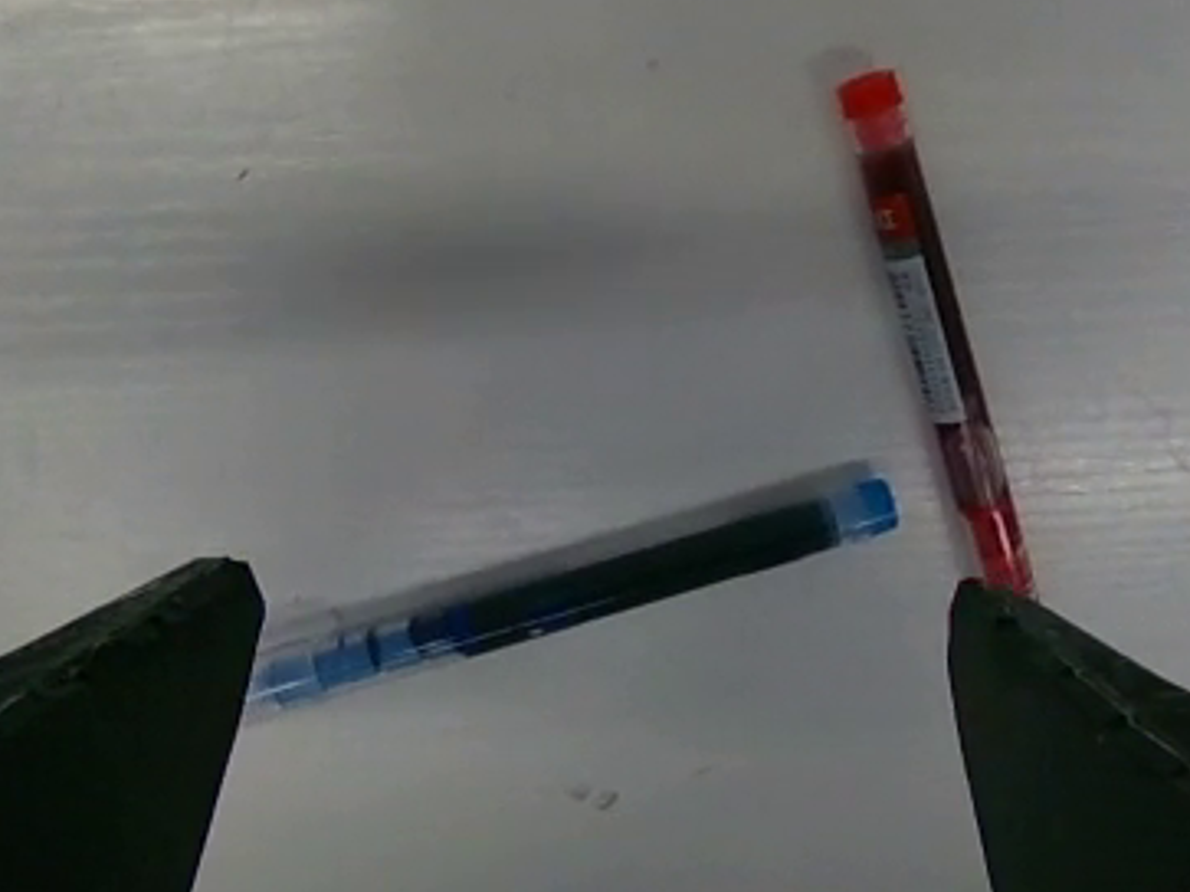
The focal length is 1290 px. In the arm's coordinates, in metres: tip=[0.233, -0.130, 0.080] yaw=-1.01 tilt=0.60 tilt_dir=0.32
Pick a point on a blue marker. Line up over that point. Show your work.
Blue marker: at (313, 657)
Going straight down, the gripper lands at: (547, 438)
Error right in the image ≈ -0.041 m
Error up in the image ≈ -0.038 m
Image right, in the arm's axes = (cos(yaw), sin(yaw)) = (cos(-1.01), sin(-1.01)) = (0.532, -0.847)
Image up, in the arm's axes = (-sin(yaw), cos(yaw)) = (0.847, 0.532)
Move = error right · image right + error up · image up = -0.041 · (0.532, -0.847) + (-0.038) · (0.847, 0.532) = (-0.054, 0.015) m
Goal = tip + move = (0.233, -0.130) + (-0.054, 0.015) = (0.179, -0.115) m
Length of the move = √((-0.054)² + 0.015²) = 0.056 m
Lined up before the move (within 0.02 m)? 0.056 ≥ 0.02, so no
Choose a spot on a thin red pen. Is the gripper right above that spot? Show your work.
Thin red pen: at (903, 218)
Going straight down, the gripper lands at: (547, 438)
Error right in the image ≈ 0.056 m
Error up in the image ≈ 0.037 m
Image right, in the arm's axes = (cos(yaw), sin(yaw)) = (cos(-1.01), sin(-1.01)) = (0.532, -0.847)
Image up, in the arm's axes = (-sin(yaw), cos(yaw)) = (0.847, 0.532)
Move = error right · image right + error up · image up = 0.056 · (0.532, -0.847) + 0.037 · (0.847, 0.532) = (0.061, -0.028) m
Goal = tip + move = (0.233, -0.130) + (0.061, -0.028) = (0.294, -0.158) m
Length of the move = √(0.061² + (-0.028)²) = 0.067 m
Lined up (within 0.02 m)? 0.067 ≥ 0.02, so no
